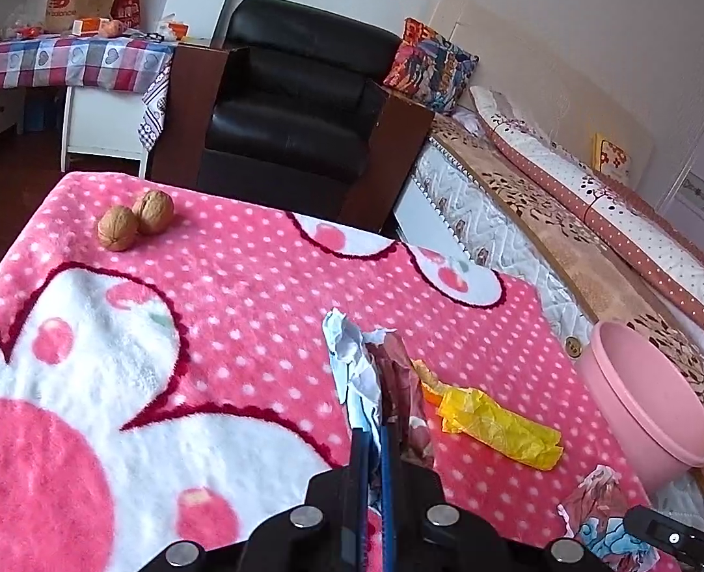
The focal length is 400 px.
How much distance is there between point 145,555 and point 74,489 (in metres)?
0.045

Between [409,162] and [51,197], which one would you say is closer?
[51,197]

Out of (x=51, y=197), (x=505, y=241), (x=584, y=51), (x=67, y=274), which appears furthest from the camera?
(x=584, y=51)

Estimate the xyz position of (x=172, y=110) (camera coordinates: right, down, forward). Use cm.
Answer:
(-59.5, -59.3, 114.6)

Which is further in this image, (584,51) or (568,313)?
(584,51)

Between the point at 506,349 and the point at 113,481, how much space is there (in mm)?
326

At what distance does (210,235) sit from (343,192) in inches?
45.13

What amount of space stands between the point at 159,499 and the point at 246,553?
117 millimetres

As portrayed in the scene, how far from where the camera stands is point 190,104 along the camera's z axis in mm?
1145

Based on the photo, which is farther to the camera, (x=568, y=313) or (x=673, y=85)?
(x=673, y=85)

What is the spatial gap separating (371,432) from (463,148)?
4.149 feet

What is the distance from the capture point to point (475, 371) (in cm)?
30.7

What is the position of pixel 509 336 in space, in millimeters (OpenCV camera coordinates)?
(152, 47, 365)

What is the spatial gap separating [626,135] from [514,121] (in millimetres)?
1283

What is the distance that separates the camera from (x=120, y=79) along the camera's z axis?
1058 mm

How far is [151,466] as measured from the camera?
0.157 m

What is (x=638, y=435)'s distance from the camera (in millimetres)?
290

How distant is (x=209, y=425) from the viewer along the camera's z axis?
0.188 metres

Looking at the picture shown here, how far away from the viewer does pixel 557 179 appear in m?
1.065

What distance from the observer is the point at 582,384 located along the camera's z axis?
0.332 m

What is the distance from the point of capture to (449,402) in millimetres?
234

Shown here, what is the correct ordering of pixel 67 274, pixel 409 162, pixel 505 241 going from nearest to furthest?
1. pixel 67 274
2. pixel 505 241
3. pixel 409 162

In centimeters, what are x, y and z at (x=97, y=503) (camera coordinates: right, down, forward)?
(-11.5, 9.1, 13.0)
